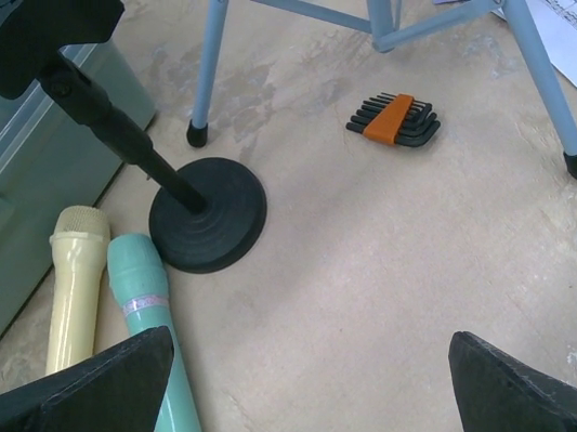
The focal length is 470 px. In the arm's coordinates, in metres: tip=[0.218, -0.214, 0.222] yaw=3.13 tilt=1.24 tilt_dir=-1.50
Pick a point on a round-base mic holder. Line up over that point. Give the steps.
Round-base mic holder: at (204, 238)
Where the gripper would land: (390, 404)
Error right in the picture ≈ -0.150 m
Error up in the picture ≈ 0.136 m
Picture right, in the arm's axes = (cos(yaw), sin(yaw)) = (cos(3.13), sin(3.13)) = (-1.000, 0.012)
Picture up, in the arm's axes = (-sin(yaw), cos(yaw)) = (-0.012, -1.000)
Move = error right × picture right + error up × picture up = -0.150 × (-1.000, 0.012) + 0.136 × (-0.012, -1.000) = (0.148, -0.138) m
Target = tip + move = (0.218, -0.214) + (0.148, -0.138) = (0.366, -0.352) m
Distance to move = √(0.148² + (-0.138)²) = 0.202 m
Lined up to begin with (within 0.02 m)? 0.202 ≥ 0.02, so no
